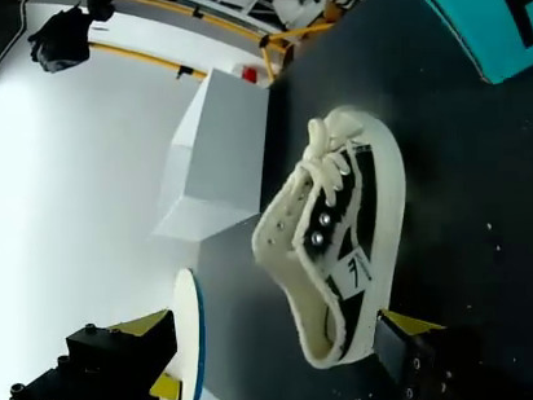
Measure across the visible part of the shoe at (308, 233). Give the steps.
Actual size ≈ 13.4 cm
Opposite edges: (258, 225), (397, 249)
Size in the image = sqrt((397 - 258)^2 + (249 - 225)^2) = 141 px
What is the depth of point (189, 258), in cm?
158.7
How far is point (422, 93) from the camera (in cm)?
23.2
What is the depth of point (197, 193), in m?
0.435
